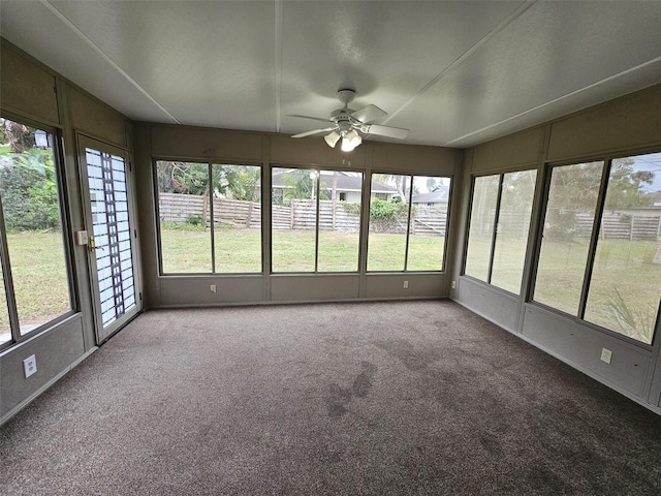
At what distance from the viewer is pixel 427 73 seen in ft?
7.06

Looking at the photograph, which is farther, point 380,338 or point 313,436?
point 380,338

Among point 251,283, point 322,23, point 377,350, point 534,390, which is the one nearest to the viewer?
point 322,23

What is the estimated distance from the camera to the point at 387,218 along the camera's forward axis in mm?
4602

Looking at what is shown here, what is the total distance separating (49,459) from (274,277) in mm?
2888

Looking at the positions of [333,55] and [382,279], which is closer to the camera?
[333,55]

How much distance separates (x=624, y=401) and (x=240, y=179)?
15.6ft

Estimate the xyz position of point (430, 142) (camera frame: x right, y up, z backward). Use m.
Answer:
(1.54, 1.63, -4.25)

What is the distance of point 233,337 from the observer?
326 centimetres

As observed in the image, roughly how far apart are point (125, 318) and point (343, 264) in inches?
121

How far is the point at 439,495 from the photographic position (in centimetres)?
152

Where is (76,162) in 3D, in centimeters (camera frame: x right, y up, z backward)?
(-241, 81, -262)

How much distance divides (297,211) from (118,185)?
2.30 metres

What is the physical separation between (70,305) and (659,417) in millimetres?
5094

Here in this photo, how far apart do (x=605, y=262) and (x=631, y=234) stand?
33cm

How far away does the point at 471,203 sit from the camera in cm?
448

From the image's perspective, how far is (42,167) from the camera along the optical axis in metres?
2.31

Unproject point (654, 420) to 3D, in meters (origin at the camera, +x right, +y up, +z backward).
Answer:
(2.48, -1.32, -2.12)

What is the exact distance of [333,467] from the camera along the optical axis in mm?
1670

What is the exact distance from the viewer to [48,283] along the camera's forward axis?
7.80 feet

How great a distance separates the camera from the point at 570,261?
2.98m

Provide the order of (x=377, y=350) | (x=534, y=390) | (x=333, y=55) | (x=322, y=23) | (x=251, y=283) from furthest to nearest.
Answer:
(x=251, y=283)
(x=377, y=350)
(x=534, y=390)
(x=333, y=55)
(x=322, y=23)
